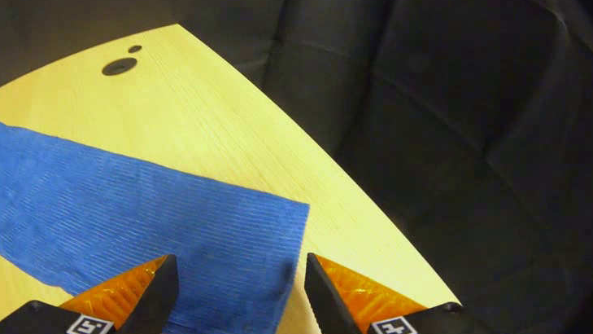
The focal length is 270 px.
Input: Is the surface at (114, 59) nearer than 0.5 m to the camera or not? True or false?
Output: true
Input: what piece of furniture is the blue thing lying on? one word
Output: Table
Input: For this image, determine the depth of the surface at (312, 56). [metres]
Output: Its depth is about 0.569 m.
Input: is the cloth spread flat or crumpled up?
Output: The cloth is spread out flat.
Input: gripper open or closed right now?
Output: The gripper is open.
